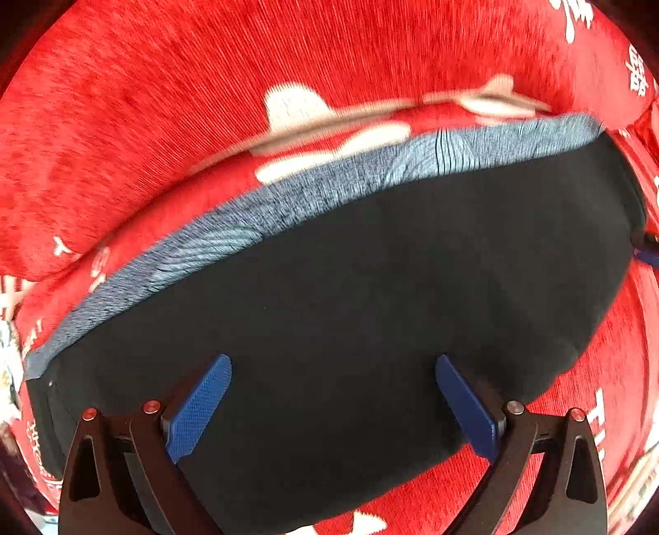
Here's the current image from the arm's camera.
Prompt: Can you measure the spot at (447, 463) to the spot at (424, 271)? Answer in inches. No need to be exact. Just the number.
Response: 5

Prompt: Using depth, how far is the spot at (311, 380) from the spot at (433, 329)? Answer in inches. No need to be exact. Just the number.
Response: 3

Prompt: Nearer to camera: the spot at (424, 271), or the spot at (322, 438)?
Response: spot at (322, 438)

Prompt: How far away from the viewer does the spot at (433, 329) sit? Answer in inches. No need to be exact. Just the number.
Response: 5

Prompt: I want to know how far the spot at (447, 463) is from the camera. Answer in inches. No need to be exact. Just the number.
Response: 4

